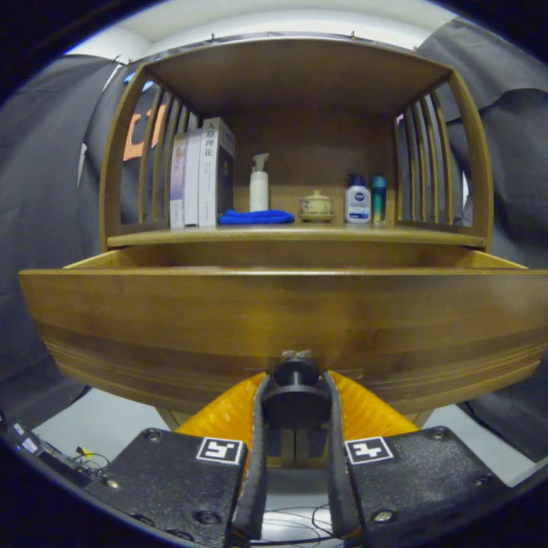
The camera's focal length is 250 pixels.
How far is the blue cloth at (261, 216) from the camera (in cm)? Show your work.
Actual size ≈ 14.1 cm
Edge pixels: (221, 216), (293, 216)
Apparent size = 293 - 221 = 72 px
Distance = focal length · actual size / apparent size = 250 · 14.1 / 72 = 49.0 cm
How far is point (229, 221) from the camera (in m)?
0.446
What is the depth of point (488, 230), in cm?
25.8
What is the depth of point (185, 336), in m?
0.133
